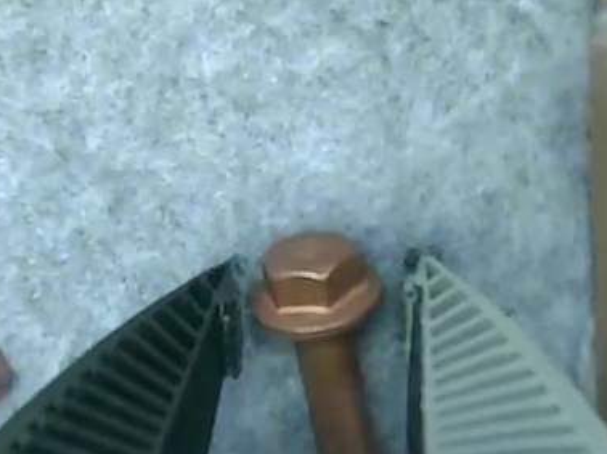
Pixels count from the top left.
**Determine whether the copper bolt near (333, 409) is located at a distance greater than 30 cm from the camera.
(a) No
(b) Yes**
a

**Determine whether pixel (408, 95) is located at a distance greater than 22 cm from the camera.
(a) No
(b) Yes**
a

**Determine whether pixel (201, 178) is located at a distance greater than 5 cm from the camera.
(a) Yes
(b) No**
a

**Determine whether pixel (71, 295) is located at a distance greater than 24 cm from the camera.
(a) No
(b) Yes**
a

